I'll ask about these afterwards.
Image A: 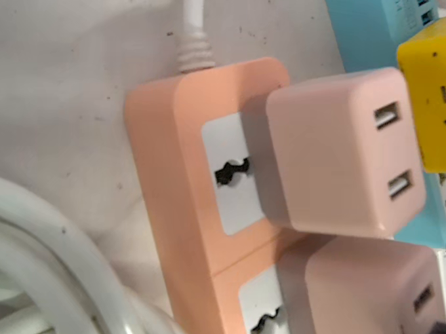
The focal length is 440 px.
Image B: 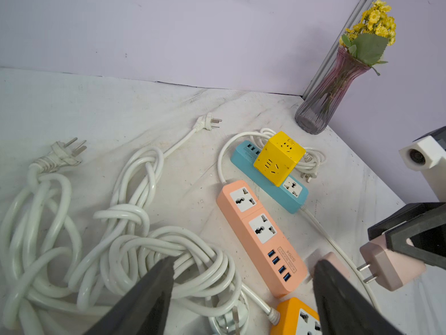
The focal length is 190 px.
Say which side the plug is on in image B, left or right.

left

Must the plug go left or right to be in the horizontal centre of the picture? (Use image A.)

left

